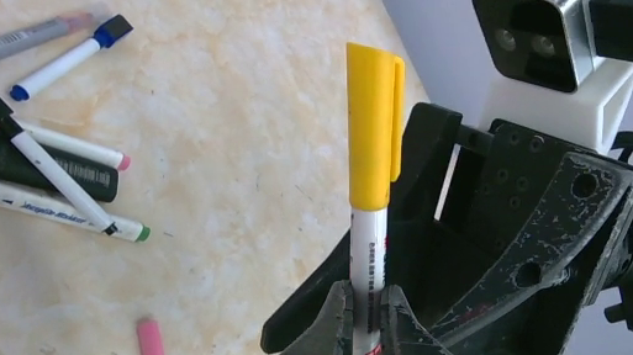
| the yellow pen cap @ <376, 70> major axis length | 4cm |
| range the pink cap @ <152, 348> to the yellow pen cap @ <376, 70> | 26cm |
| the white pen @ <49, 138> range from camera | 28cm |
| farther from lens, the pink cap @ <152, 348> or the yellow pen cap @ <376, 70> | the pink cap |
